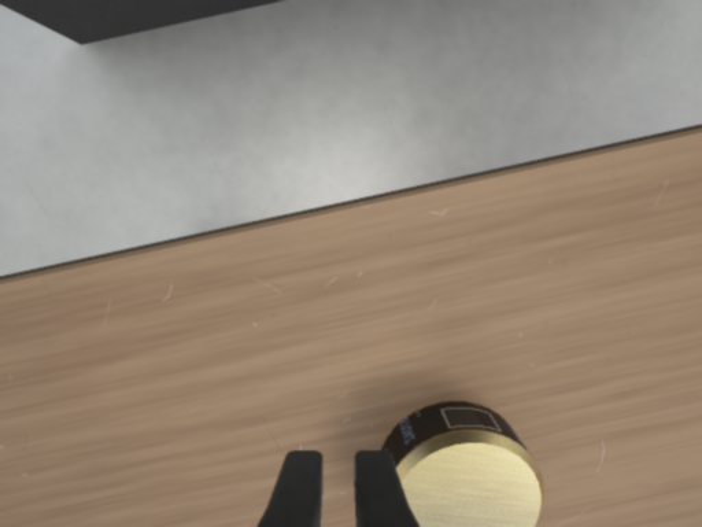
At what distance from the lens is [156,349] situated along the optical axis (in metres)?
0.215

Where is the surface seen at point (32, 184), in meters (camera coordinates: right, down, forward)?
(-0.661, -0.163, 0.833)

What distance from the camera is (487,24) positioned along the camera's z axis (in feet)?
2.640

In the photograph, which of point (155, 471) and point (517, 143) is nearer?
point (155, 471)

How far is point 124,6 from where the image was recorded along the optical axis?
0.669 meters

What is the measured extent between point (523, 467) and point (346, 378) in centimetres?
9.9

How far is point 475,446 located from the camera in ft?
0.646

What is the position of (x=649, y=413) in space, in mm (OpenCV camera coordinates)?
(177, 89, 238)

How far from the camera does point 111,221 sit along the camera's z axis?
33.76 inches

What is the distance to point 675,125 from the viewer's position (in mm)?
867

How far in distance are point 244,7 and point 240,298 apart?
77.0 centimetres

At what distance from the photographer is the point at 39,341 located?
0.211 m

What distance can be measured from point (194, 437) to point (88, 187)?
807 mm

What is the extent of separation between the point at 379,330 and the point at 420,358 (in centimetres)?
2.9

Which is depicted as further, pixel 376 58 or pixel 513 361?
pixel 376 58

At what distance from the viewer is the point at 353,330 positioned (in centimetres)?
21.8

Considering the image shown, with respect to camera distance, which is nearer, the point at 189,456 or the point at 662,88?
the point at 189,456
